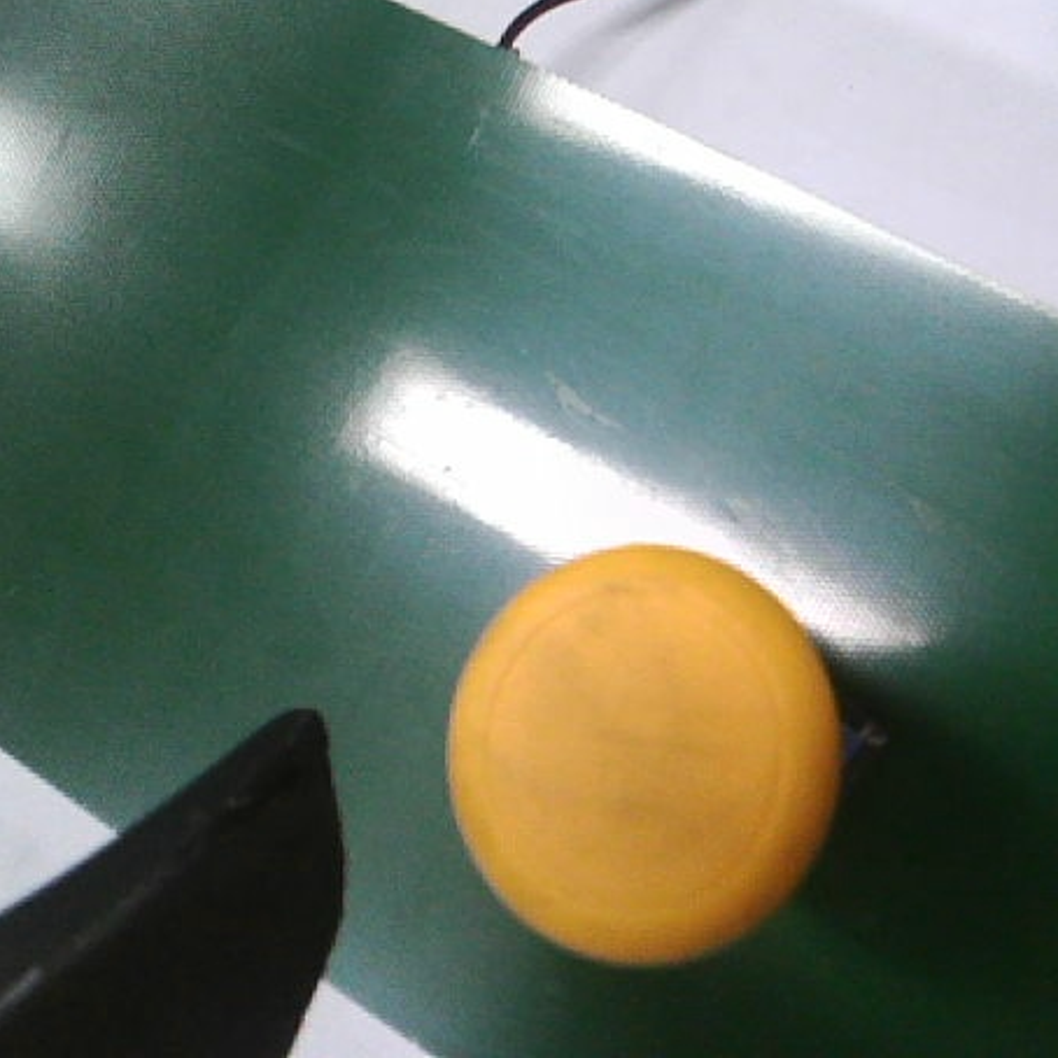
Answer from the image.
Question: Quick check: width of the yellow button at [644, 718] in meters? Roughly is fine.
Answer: 0.04 metres

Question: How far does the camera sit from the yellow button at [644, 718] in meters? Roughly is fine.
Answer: 0.11 metres

